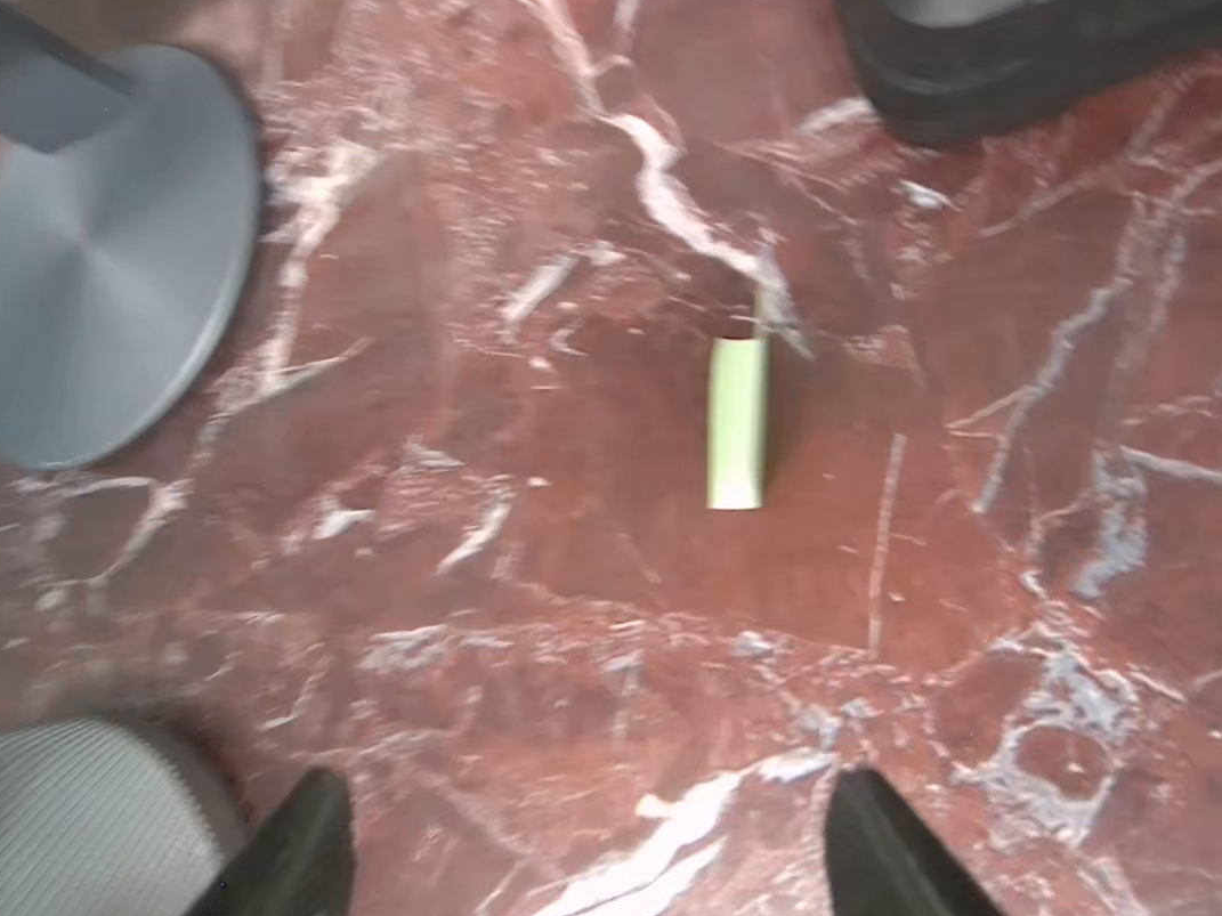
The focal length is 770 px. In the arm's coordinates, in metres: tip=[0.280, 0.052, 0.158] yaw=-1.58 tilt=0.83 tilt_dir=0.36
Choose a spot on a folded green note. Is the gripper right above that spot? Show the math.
Folded green note: at (737, 422)
Going straight down, the gripper lands at: (773, 700)
Error right in the image ≈ -0.003 m
Error up in the image ≈ 0.074 m
Image right, in the arm's axes = (cos(yaw), sin(yaw)) = (cos(-1.58), sin(-1.58)) = (-0.009, -1.000)
Image up, in the arm's axes = (-sin(yaw), cos(yaw)) = (1.000, -0.009)
Move = error right × image right + error up × image up = -0.003 × (-0.009, -1.000) + 0.074 × (1.000, -0.009) = (0.074, 0.002) m
Target = tip + move = (0.280, 0.052) + (0.074, 0.002) = (0.354, 0.054) m
Distance to move = √(0.074² + 0.002²) = 0.074 m
Lined up (within 0.02 m)? 0.074 ≥ 0.02, so no
